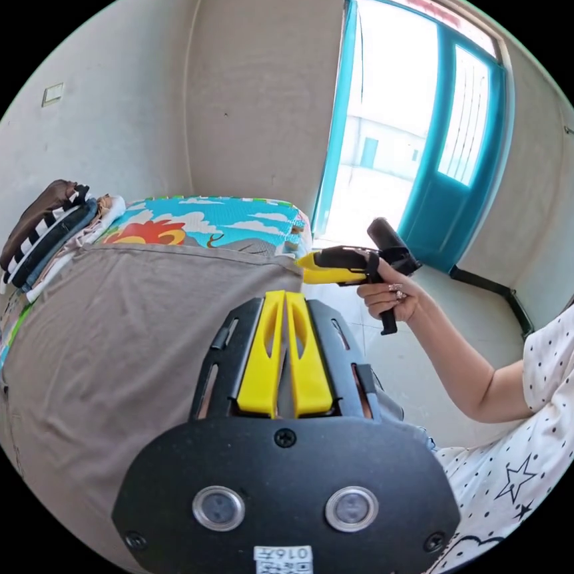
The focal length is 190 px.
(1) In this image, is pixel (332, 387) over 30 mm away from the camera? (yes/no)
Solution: Yes.
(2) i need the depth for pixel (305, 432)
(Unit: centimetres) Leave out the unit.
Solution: 4.5
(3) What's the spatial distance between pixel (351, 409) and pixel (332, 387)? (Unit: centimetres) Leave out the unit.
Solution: 1.1
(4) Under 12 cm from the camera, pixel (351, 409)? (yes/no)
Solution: Yes.
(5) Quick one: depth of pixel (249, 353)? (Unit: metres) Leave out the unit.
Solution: 0.079
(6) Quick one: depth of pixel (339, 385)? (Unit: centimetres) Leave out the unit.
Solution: 6.5
